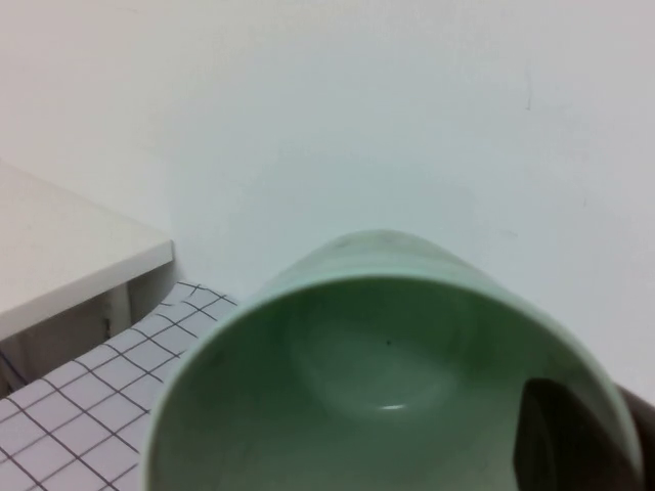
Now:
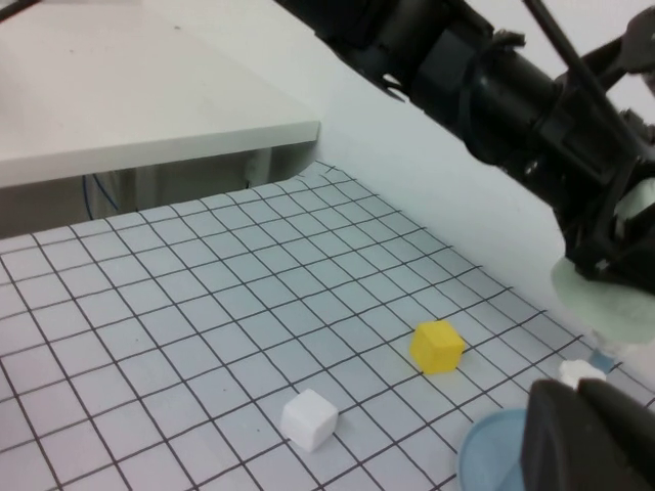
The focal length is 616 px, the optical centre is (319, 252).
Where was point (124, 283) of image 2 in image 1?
out of view
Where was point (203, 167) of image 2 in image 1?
[48, 325]
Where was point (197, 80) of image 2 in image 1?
[23, 224]
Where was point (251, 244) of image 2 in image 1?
[115, 422]
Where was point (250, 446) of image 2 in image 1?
out of view
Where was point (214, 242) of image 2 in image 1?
[70, 434]
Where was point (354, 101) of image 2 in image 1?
[202, 216]
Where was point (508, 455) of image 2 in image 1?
out of view
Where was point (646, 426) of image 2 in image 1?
on the gripper
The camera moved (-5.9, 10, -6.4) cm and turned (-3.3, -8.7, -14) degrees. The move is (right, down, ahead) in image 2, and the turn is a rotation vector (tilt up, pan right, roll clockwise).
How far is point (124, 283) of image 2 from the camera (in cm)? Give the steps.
Match in image 1: out of view, so can't triangulate
Estimated depth ~ 62.9 cm
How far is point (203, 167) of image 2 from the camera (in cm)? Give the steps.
Match in image 1: (48, 325)
Lens distortion: small
With the camera's turn undone = (48, 325) rotated by (3.3, 8.7, 14) degrees = (148, 234)
Shift in y = 234 - 167 = 67 px
Pixels from centre = 234 - 252 = -18 px
Depth = (focal length * move down - pixels from centre * move ahead) / shift = (616 * 10 - (-18) * (-6.4)) / 67 = (6160 - 115.2) / 67 = 6044.8 / 67 = 90.2 cm
